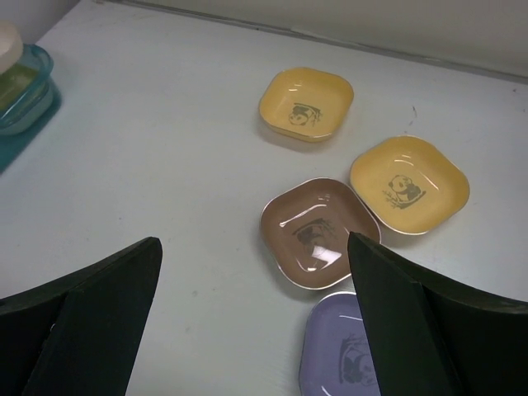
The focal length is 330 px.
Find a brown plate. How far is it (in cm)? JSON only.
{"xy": [307, 223], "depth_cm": 46.6}
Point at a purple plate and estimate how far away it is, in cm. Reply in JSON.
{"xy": [336, 362], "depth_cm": 37.9}
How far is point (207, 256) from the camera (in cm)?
45.9
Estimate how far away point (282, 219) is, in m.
0.466
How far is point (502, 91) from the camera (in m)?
0.551
